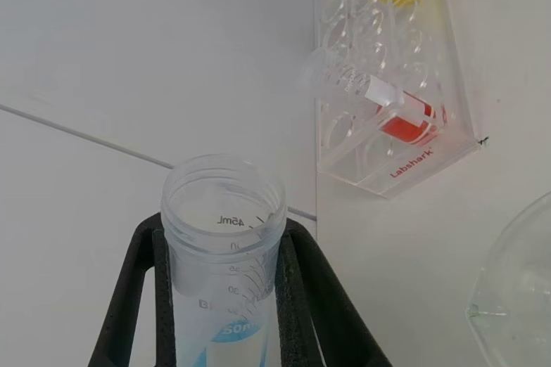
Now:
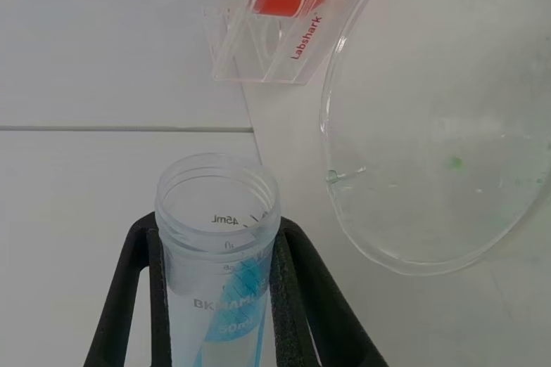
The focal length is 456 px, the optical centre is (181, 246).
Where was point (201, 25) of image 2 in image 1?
[292, 110]
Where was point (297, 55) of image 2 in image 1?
[395, 174]
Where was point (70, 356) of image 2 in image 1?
out of view
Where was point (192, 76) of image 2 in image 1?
[274, 152]
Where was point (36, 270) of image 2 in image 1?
[96, 286]
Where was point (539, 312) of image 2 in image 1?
out of view
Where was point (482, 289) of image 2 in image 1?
out of view
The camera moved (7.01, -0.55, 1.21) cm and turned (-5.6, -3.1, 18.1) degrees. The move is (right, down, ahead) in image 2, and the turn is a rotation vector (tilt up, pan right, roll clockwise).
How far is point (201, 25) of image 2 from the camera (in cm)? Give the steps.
Same point in image 1: (292, 110)
Lens distortion: small
With the camera's turn undone = (292, 110) rotated by (5.6, 3.1, -18.1) degrees = (265, 25)
Shift in x = 265 - 201 = 64 px
Pixels from centre = 265 - 181 = 84 px
Depth = (focal length · move right - pixels from centre · move ahead) / shift = (456 · 7.01 - 84 · 1.21) / 64 = (3196.56 - 101.64) / 64 = 3094.92 / 64 = 48.4 cm
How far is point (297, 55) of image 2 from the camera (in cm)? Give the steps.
Same point in image 1: (395, 174)
Lens distortion: small
With the camera's turn undone = (395, 174) rotated by (5.6, 3.1, -18.1) degrees = (390, 55)
Shift in x = 390 - 297 = 93 px
Pixels from centre = 390 - 181 = 209 px
Depth = (focal length · move right - pixels from centre · move ahead) / shift = (456 · 7.01 - 209 · 1.21) / 93 = (3196.56 - 252.89) / 93 = 2943.67 / 93 = 31.7 cm
